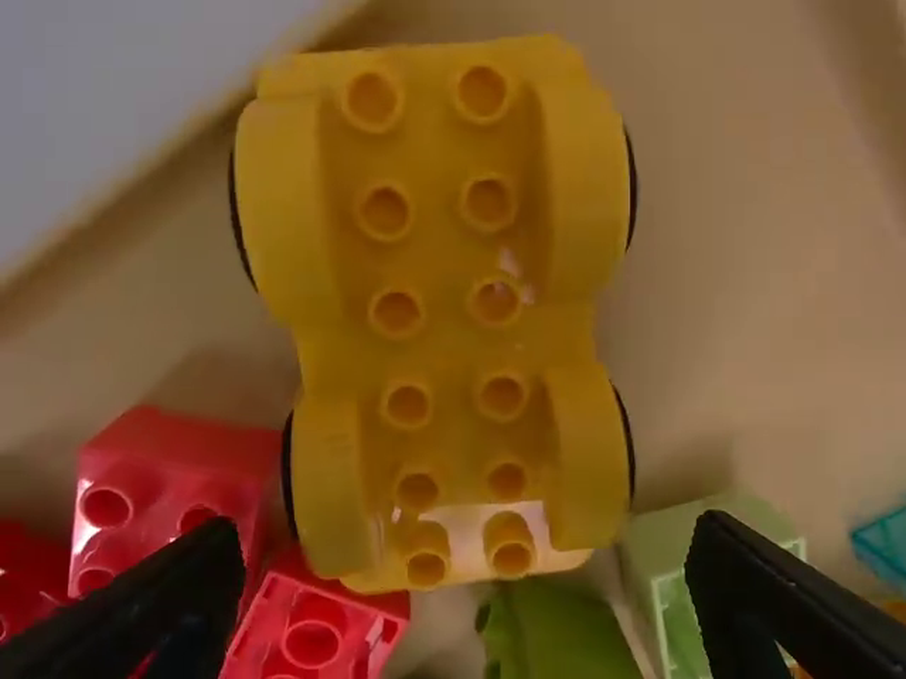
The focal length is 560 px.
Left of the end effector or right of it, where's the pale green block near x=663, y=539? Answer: right
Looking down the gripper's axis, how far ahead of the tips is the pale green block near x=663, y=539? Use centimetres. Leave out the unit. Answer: 1.9
